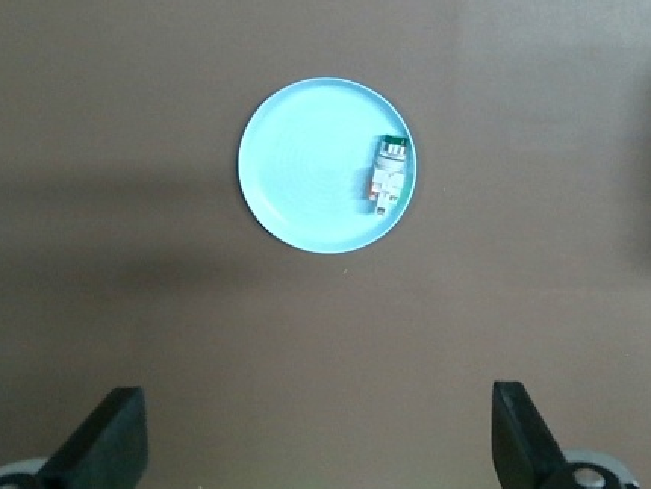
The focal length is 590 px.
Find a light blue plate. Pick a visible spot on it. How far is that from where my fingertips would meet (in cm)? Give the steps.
Where the fingertips would meet: at (322, 397), depth ~ 16.4 cm
Light blue plate: at (309, 146), depth ~ 61.9 cm
Ahead = object depth - fingertip depth = 61.9 - 16.4 = 45.5 cm
Right of the fingertips ~ -4.2 cm
Down from the fingertips ~ -9.4 cm
Straight-line distance = sqrt(ahead**2 + right**2 + down**2) = sqrt(45.5**2 + (-4.2)**2 + (-9.4)**2) = 46.7 cm
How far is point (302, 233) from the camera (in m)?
0.635
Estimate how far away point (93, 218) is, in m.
0.645
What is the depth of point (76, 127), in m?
0.626
